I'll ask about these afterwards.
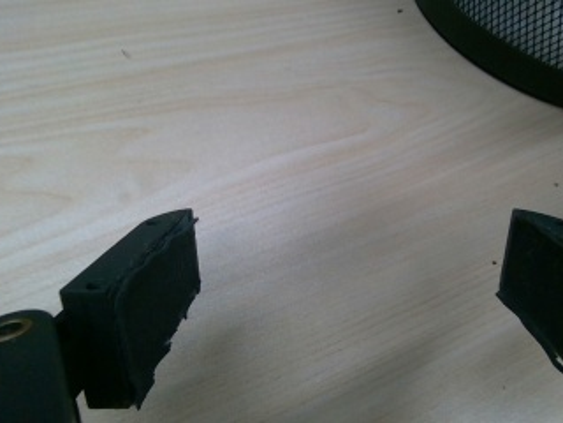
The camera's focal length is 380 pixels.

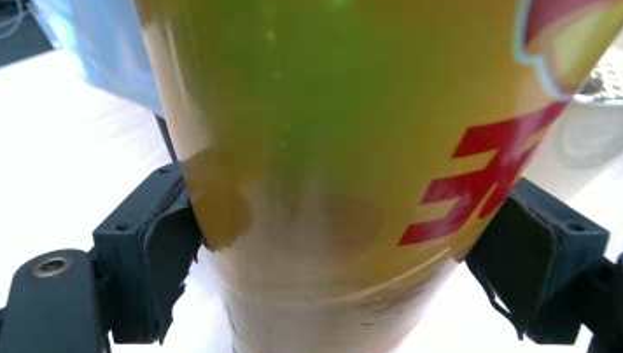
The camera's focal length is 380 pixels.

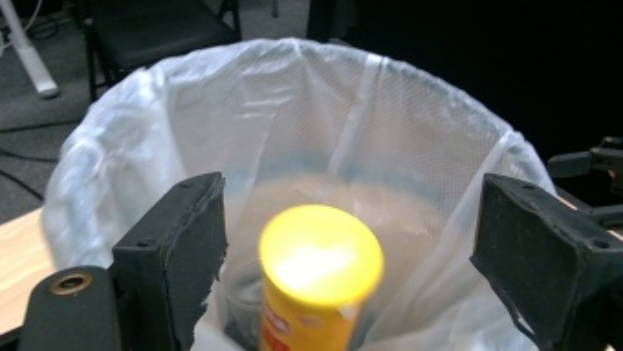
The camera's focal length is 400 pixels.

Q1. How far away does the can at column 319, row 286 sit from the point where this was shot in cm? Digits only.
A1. 22.1

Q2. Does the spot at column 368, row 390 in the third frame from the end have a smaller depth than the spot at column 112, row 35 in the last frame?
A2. Yes

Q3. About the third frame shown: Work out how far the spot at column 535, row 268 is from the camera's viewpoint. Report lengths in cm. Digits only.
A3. 7.9

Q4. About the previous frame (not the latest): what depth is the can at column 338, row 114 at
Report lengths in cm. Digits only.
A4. 4.4

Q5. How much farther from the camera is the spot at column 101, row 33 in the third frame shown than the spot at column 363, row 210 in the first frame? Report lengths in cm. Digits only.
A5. 101.4

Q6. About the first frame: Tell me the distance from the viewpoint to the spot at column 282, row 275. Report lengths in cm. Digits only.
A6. 12.7

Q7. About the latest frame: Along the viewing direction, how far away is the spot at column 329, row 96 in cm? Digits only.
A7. 29.1

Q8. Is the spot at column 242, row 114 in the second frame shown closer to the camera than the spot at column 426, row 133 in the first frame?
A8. Yes

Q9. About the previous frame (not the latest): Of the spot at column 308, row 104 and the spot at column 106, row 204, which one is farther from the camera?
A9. spot at column 106, row 204

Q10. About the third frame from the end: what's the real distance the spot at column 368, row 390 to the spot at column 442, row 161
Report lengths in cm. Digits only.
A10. 9.5

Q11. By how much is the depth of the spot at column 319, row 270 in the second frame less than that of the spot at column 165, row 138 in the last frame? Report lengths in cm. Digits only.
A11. 16.3

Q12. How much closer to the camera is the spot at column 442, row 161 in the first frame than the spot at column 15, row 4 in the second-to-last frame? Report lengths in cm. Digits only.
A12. 160.5

